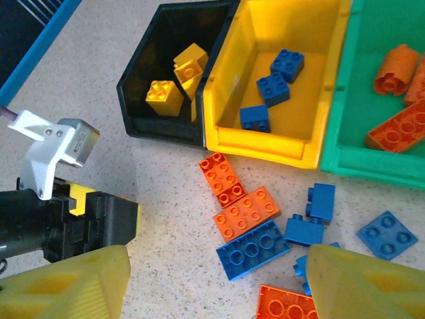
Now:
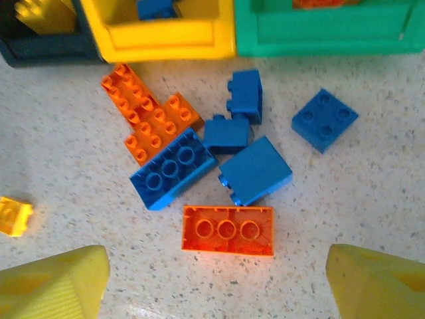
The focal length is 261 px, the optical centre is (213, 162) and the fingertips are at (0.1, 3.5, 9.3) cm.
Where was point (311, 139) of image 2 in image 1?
[373, 249]
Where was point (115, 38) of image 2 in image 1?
[221, 136]
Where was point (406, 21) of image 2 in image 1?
out of view
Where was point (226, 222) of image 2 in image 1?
[295, 307]
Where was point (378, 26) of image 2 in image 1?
out of view
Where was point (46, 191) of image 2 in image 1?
[135, 239]
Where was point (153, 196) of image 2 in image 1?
[234, 270]
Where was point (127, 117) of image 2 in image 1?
[219, 198]
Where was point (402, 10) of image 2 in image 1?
out of view
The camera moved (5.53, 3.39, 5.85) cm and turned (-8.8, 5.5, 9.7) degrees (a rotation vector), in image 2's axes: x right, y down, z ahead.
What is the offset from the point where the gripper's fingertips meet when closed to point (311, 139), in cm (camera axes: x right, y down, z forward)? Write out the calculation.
In image 1: (373, 249)
Lens distortion: small
Corrected for the turn = (373, 249) rotated by (8.8, -5.5, -9.7) degrees = (344, 180)
Shift in y = 180 − 139 = 41 px
Pixels from centre = 180 − 162 = 18 px
Depth = (focal length × move down − pixels from centre × move ahead) / shift = (261 × 3.39 − 18 × 5.85) / 41 = (884.79 − 105.3) / 41 = 779.49 / 41 = 19.0 cm
Right of the camera = (x − centre x) × depth / focal length = (311 − 213) × 19.0 / 261 = 7.1 cm
Down from the camera = (y − centre y) × depth / focal length = (139 − 162) × 19.0 / 261 = -1.7 cm
Offset = (right, down, depth) − fingertips = (7.1, -1.7, 19.0) − (0.1, 3.5, 9.3) = (7.0, -5.2, 9.7) cm
If I closed now, would that point be between the fingertips? no
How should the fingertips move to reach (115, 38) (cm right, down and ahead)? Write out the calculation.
In image 1: (221, 136)
Lens distortion: small
Corrected for the turn = (221, 136) rotated by (8.8, -5.5, -9.7) degrees = (188, 96)
Shift in x = 188 − 115 = 73 px
Pixels from centre = 188 − 213 = -25 px
Depth = (focal length × move right − pixels from centre × move ahead) / shift = (261 × 5.53 − (-25) × 5.85) / 73 = (1443.33 − (-146.25)) / 73 = 1589.58 / 73 = 21.8 cm
Right of the camera ≈ -8.3 cm
Down from the camera ≈ -10.5 cm
Offset = (right, down, depth) − fingertips = (-8.3, -10.5, 21.8) − (0.1, 3.5, 9.3) = (-8.4, -14.0, 12.5) cm
If I closed now, would that point be between the fingertips? no
